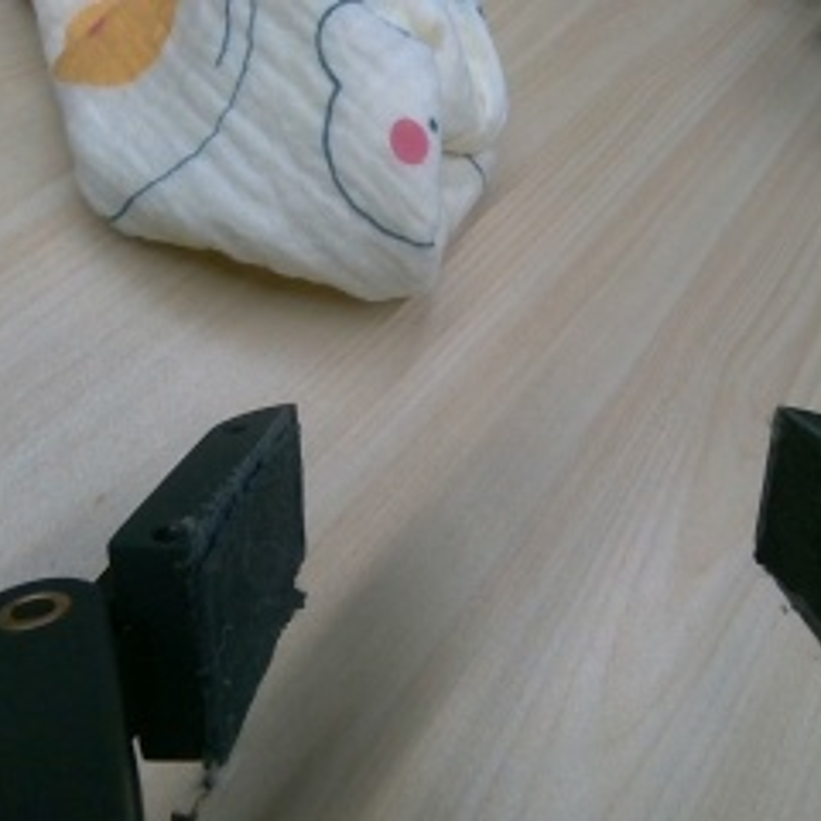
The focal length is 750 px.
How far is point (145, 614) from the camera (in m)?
0.068
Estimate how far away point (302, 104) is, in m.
0.139
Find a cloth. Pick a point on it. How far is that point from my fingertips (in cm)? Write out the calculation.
Where the fingertips would meet: pixel (532, 460), depth ≈ 11.4 cm
Cloth: pixel (289, 131), depth ≈ 14.0 cm
Ahead = object depth − fingertip depth = 14.0 − 11.4 = 2.6 cm
Right of the fingertips ≈ -4.4 cm
Down from the fingertips ≈ -6.0 cm
Straight-line distance = √(ahead² + right² + down²) = √(2.6² + (-4.4)² + (-6.0)²) = 7.9 cm
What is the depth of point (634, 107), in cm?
24.1
